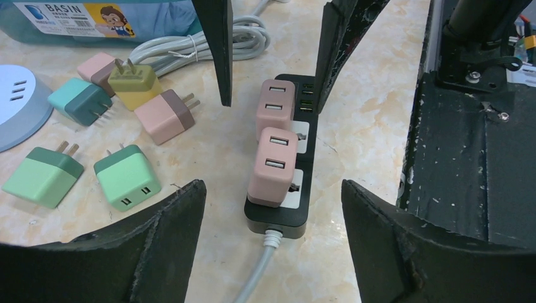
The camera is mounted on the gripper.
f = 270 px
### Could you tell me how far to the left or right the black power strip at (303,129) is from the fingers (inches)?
Approximately 1 in right.

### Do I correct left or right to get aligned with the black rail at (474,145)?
The answer is right.

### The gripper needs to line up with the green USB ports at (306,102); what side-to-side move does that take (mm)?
For the green USB ports at (306,102): 33 mm right.

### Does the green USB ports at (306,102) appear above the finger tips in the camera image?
Yes.

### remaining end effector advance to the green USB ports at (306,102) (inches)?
I'd say 5 in.

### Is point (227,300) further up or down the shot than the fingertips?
Point (227,300) is further down in the shot.

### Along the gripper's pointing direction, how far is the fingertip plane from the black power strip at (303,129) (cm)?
Approximately 9 cm.

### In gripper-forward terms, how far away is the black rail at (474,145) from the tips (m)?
0.09 m.

